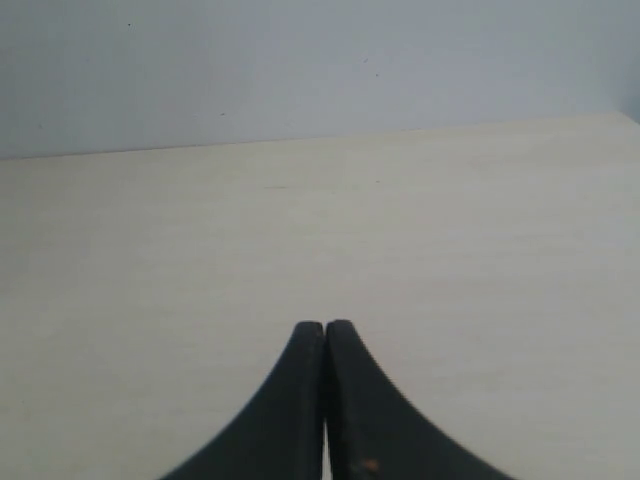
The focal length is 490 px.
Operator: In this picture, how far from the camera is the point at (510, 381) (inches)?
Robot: around 13 inches
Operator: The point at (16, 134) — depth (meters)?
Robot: around 0.69 meters
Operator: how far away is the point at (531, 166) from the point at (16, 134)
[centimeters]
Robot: around 68 centimeters
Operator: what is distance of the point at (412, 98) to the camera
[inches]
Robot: around 26 inches
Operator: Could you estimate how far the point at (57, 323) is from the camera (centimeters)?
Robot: around 40 centimeters
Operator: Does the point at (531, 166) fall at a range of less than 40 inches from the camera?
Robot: yes
